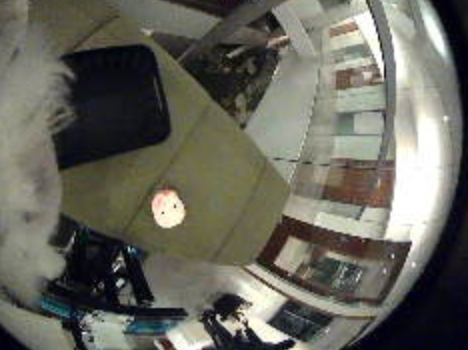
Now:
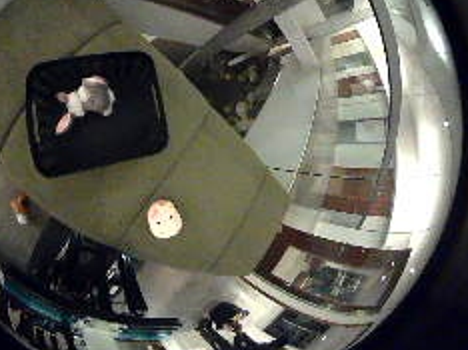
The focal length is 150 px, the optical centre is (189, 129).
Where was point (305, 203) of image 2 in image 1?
[304, 193]
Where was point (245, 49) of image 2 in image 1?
[243, 41]
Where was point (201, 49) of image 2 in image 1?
[199, 41]
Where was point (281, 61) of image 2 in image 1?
[279, 52]
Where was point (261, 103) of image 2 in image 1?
[260, 94]
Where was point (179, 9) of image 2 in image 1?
[176, 2]
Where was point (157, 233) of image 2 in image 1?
[161, 222]
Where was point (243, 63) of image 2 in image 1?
[241, 54]
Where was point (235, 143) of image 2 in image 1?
[234, 134]
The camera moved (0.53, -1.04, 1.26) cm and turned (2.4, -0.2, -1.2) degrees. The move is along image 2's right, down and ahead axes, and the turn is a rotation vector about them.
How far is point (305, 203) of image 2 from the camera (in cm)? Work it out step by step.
In image 1: (304, 193)
Lens distortion: too large to triangulate
Depth by eye ≈ 167.4 cm
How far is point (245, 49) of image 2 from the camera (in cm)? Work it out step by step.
In image 1: (243, 41)
Lens distortion: too large to triangulate
Depth by eye ≈ 557.9 cm
